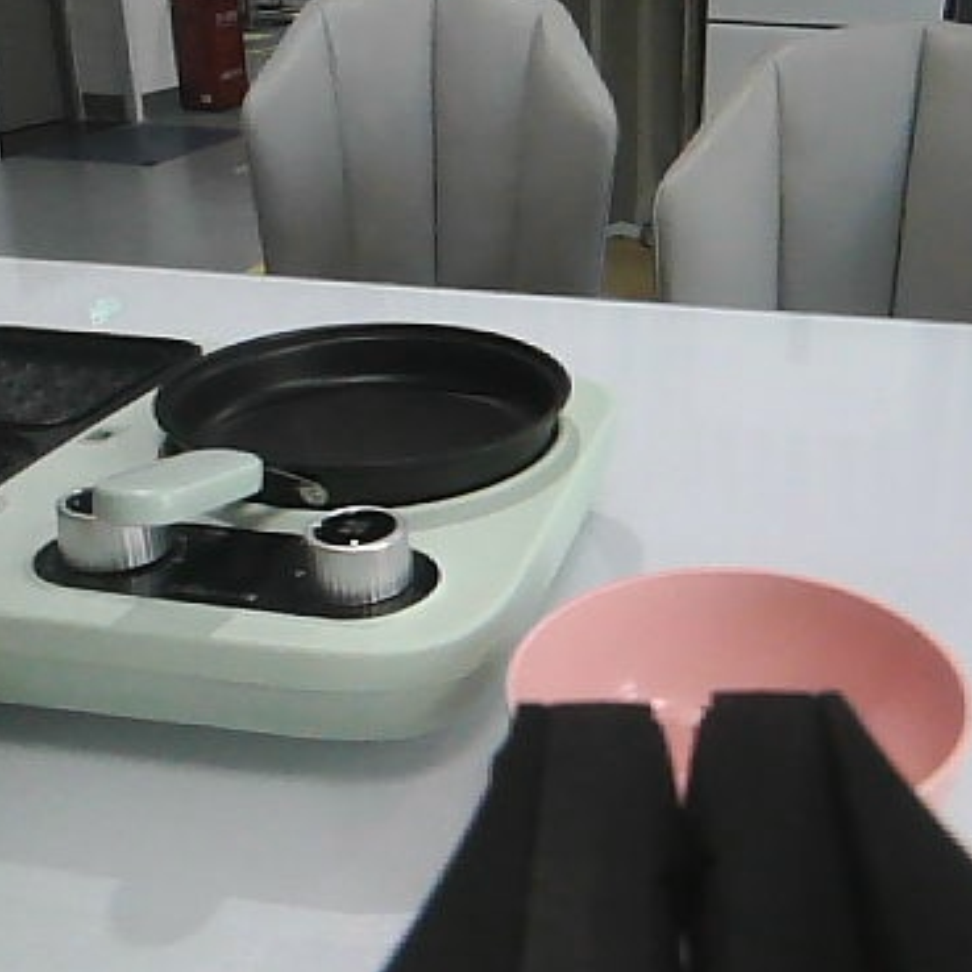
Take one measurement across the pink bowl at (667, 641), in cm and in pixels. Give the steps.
True span ~ 13.0 cm
Edge pixels: (512, 666), (964, 689)
Span in pixels = sqrt((964 - 512)**2 + (689 - 666)**2) = 453 px
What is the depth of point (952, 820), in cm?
40.1
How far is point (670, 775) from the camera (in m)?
0.102
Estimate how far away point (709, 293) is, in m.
1.299
